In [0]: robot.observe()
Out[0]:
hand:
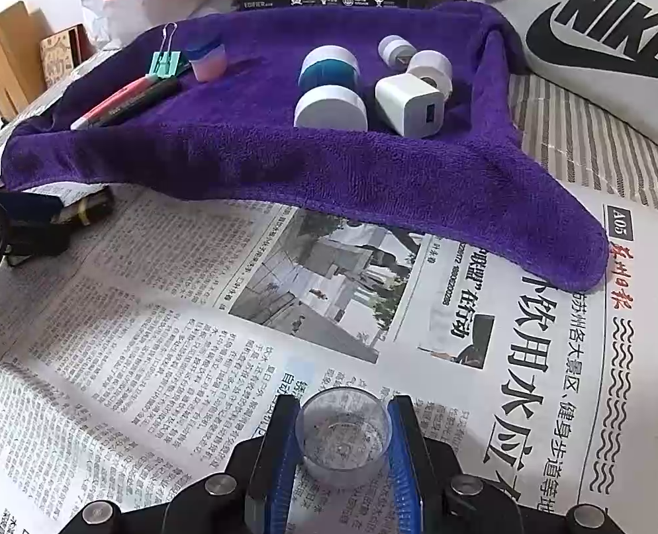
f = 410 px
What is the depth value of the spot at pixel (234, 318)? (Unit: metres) 0.153 meters
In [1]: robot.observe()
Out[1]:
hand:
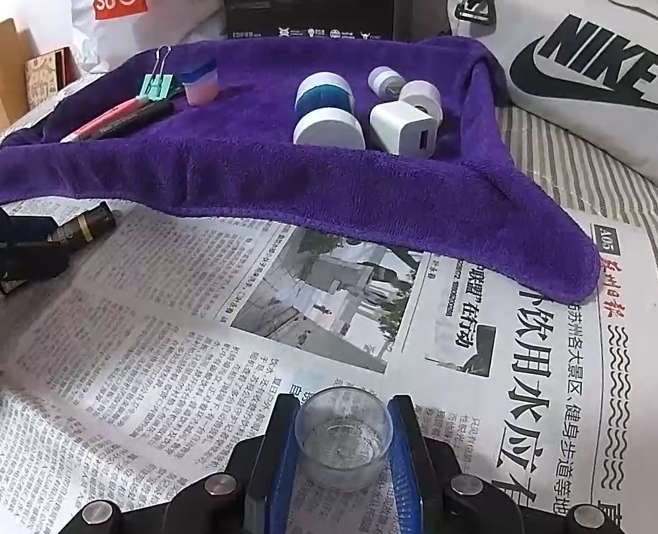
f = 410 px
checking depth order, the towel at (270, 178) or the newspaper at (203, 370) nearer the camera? the newspaper
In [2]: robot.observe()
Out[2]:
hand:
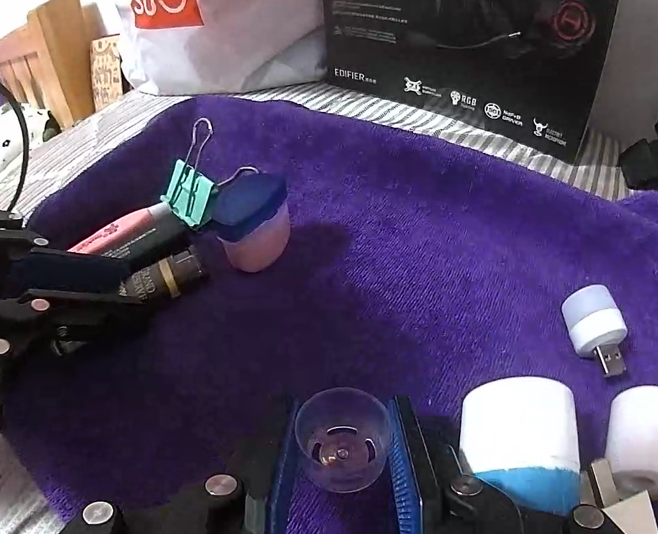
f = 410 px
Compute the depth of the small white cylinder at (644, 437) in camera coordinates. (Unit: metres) 0.087 meters
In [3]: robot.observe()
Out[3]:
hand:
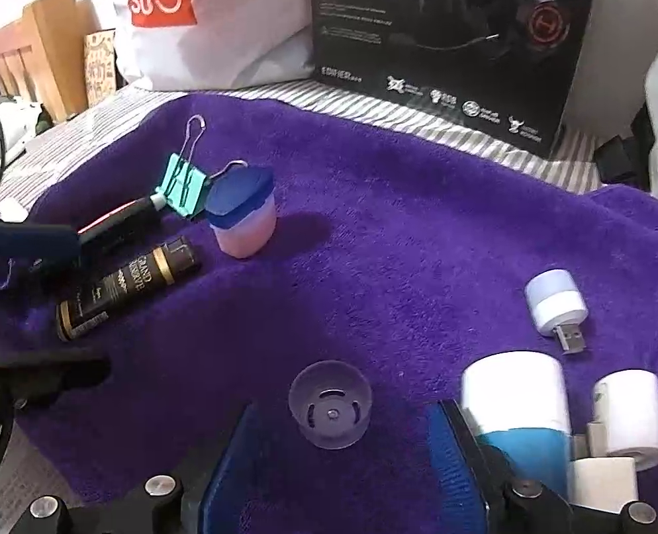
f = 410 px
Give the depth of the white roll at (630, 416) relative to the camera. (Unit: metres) 0.103 meters
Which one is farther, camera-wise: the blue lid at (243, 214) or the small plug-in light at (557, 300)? the blue lid
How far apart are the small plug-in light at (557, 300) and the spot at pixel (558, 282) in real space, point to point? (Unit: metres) 0.009 meters
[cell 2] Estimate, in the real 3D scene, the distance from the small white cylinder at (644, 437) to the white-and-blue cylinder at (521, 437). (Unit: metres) 0.047 meters
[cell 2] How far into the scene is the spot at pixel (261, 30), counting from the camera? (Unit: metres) 0.282 meters
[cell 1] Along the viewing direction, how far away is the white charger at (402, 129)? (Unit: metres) 0.200 meters
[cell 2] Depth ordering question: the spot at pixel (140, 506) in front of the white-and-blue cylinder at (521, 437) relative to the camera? no
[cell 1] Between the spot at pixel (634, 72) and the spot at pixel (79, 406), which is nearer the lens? the spot at pixel (79, 406)
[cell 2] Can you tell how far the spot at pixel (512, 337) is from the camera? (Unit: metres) 0.145 meters
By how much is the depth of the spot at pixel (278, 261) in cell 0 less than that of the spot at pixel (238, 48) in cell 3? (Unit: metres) 0.134 meters
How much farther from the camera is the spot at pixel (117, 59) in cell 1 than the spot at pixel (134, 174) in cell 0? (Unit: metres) 0.220 meters
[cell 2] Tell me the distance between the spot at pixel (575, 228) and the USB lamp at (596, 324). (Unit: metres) 0.053 meters
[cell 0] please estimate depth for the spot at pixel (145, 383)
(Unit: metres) 0.138 meters
